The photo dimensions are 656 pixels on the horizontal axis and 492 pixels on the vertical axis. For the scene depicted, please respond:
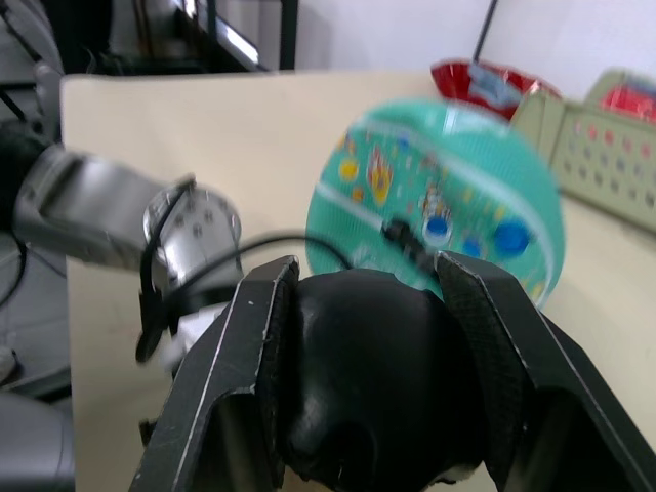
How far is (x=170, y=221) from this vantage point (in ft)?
0.79

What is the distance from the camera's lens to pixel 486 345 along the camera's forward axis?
2.75 inches

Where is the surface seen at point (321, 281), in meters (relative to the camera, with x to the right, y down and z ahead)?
(-0.002, 0.008, 0.086)

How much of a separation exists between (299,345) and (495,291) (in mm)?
36

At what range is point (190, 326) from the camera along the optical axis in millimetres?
199

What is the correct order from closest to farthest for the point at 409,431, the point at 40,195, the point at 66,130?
the point at 409,431
the point at 40,195
the point at 66,130

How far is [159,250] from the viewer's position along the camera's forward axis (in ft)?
0.77

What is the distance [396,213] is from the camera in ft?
0.83

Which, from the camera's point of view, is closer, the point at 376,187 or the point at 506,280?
the point at 506,280

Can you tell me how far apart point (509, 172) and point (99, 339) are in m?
0.29

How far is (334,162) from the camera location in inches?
11.08

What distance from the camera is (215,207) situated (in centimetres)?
25.6

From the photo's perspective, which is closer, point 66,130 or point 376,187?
point 376,187

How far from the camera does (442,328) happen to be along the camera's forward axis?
78 mm

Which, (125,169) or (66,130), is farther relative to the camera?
(66,130)

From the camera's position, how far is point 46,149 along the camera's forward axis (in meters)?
0.24

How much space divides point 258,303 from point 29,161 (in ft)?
0.76

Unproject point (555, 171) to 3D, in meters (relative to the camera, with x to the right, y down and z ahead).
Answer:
(0.271, -0.085, 0.478)

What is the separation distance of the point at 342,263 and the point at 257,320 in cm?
19.6

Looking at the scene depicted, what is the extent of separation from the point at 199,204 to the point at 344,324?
200mm

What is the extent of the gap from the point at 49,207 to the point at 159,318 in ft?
0.30

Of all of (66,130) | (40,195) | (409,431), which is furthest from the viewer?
(66,130)

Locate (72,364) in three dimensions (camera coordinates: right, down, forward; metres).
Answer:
(-0.176, 0.083, 0.270)
